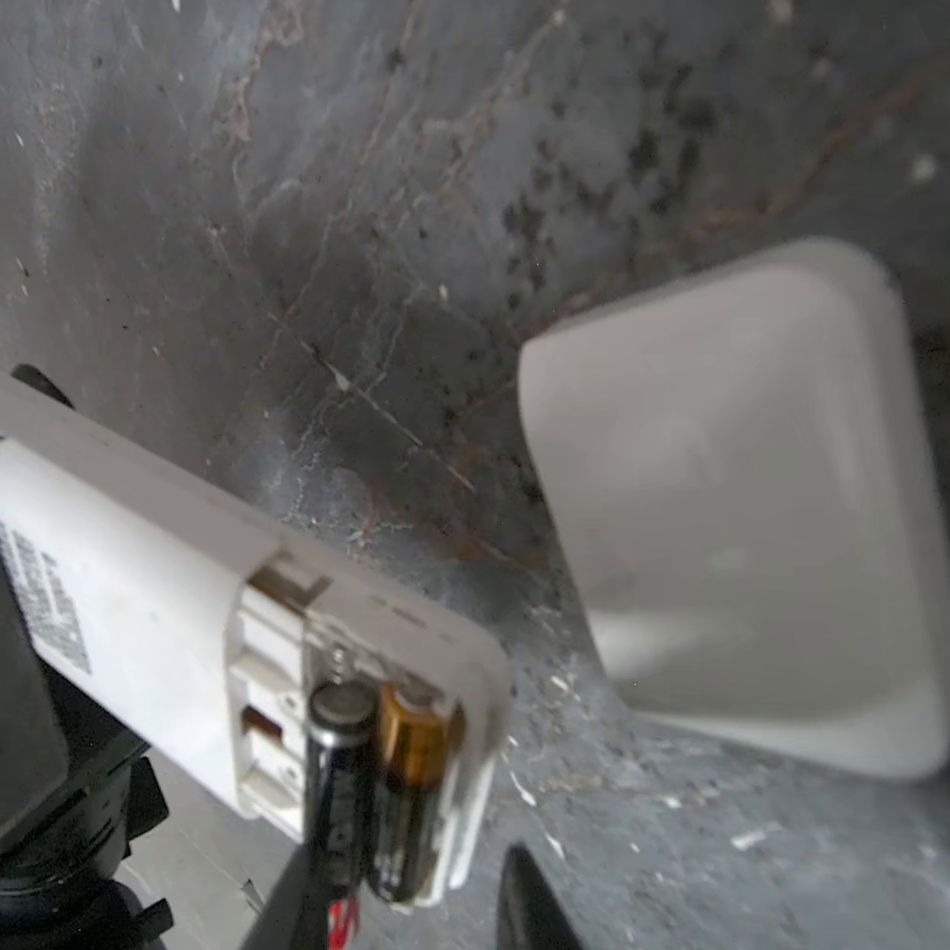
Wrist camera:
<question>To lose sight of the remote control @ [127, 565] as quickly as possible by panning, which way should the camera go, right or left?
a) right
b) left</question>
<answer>a) right</answer>
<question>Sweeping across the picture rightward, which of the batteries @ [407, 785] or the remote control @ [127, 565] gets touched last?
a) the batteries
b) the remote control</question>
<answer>a) the batteries</answer>
